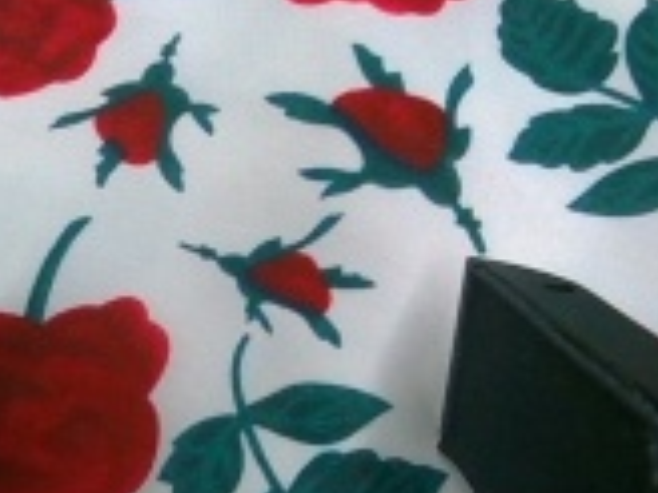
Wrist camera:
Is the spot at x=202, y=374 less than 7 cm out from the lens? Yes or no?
no
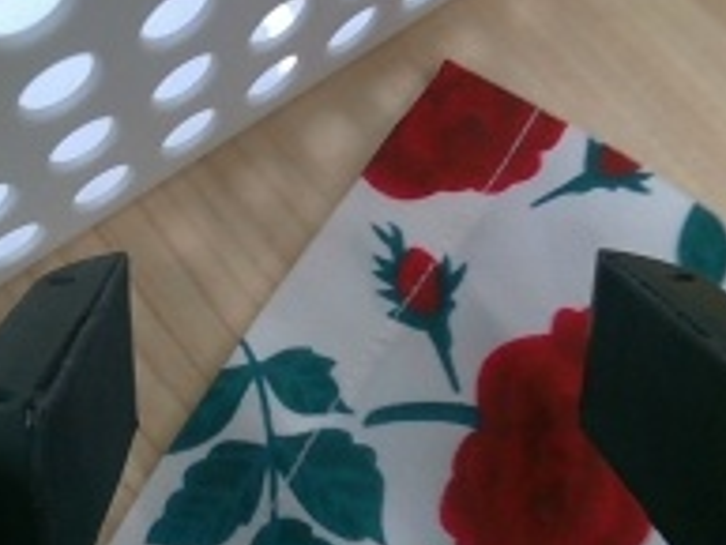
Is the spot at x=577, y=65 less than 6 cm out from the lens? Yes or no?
no
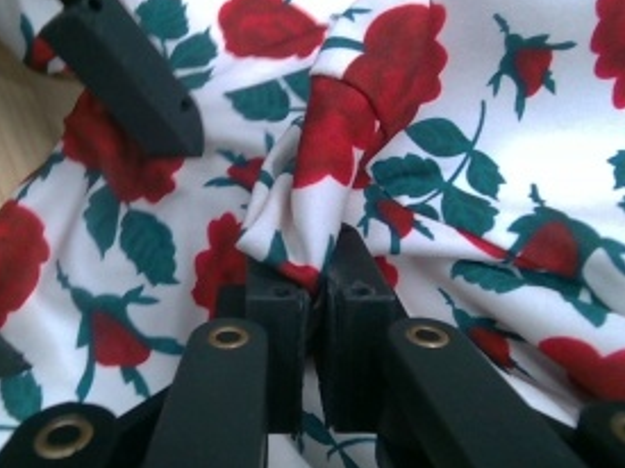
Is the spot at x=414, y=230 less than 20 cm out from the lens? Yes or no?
yes
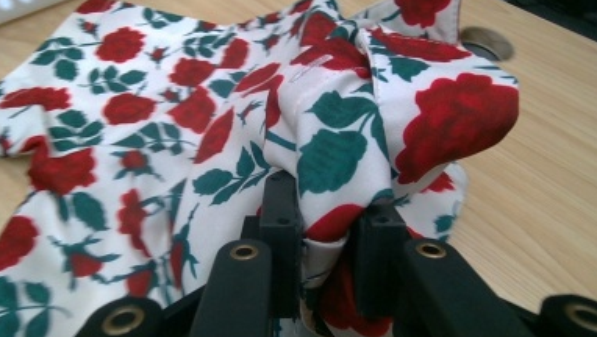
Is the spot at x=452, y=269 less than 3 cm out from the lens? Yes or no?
no
